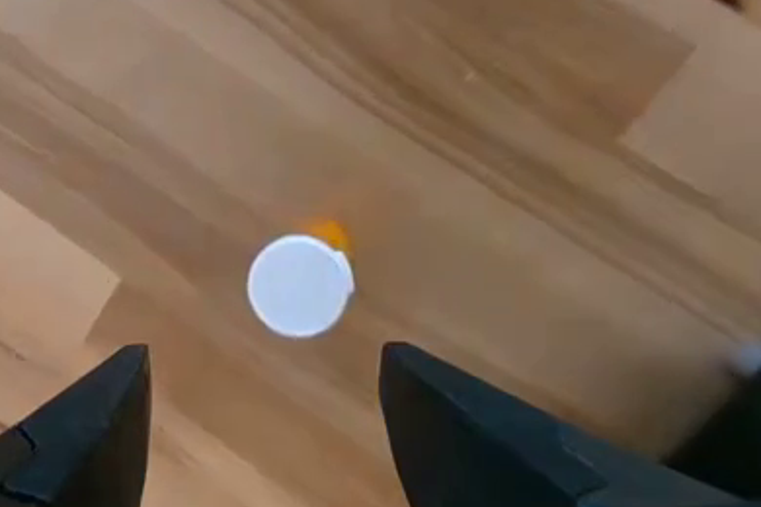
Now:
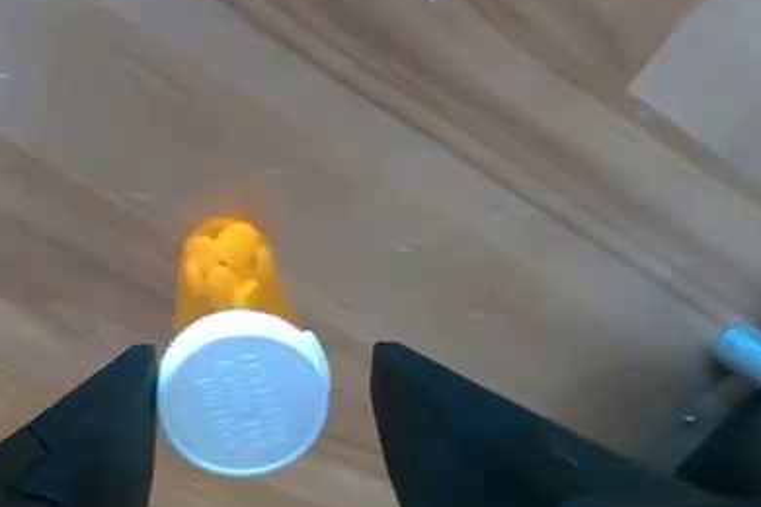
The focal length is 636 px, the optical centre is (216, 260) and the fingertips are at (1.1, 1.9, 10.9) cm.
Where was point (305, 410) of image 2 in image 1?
[330, 299]
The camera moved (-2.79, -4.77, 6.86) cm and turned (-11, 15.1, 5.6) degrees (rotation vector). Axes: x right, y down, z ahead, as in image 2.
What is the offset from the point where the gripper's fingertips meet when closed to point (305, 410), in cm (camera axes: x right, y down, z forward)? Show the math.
Match in image 1: (330, 299)
Lens distortion: small
Without the rotation = (330, 299) rotated by (11, -15.1, -5.6) degrees = (158, 173)
Disparity in y = 173 - 410 = -237 px
Pixels from centre = 173 - 260 = -87 px
Depth = (focal length × move down - pixels from centre × move ahead) / disparity = (636 × (-4.77) - (-87) × 6.86) / (-237) = (-3033.72 - (-596.82)) / (-237) = -2436.9 / (-237) = 10.3 cm
Right of the camera = (x - centre x) × depth / focal length = (305 - 216) × 10.3 / 636 = 1.4 cm
Down from the camera = (y - centre y) × depth / focal length = (410 - 260) × 10.3 / 636 = 2.4 cm
Offset = (right, down, depth) - fingertips = (1.4, 2.4, 10.3) - (1.1, 1.9, 10.9) = (0.3, 0.5, -0.6) cm
Would the fingertips close on that exact spot? yes
